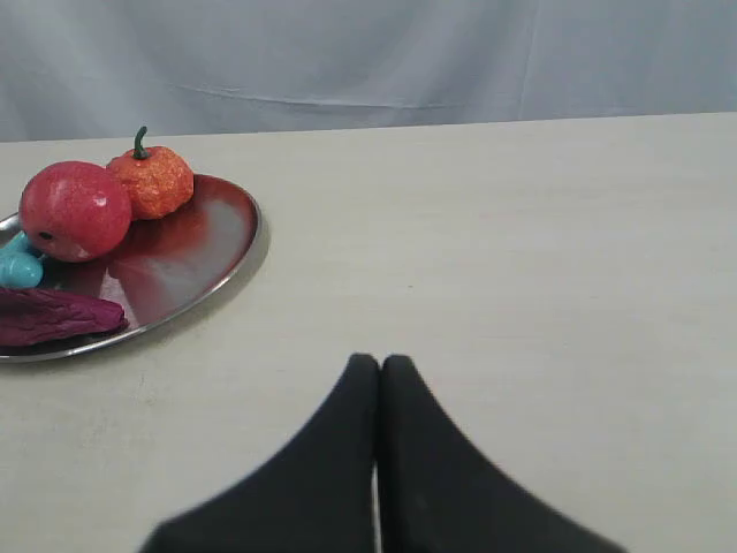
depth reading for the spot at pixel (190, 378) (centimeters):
36.8
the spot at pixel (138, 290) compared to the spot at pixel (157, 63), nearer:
spot at pixel (138, 290)
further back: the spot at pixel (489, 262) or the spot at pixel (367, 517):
spot at pixel (489, 262)
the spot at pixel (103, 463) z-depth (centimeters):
32.0
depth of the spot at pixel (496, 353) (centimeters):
36.2
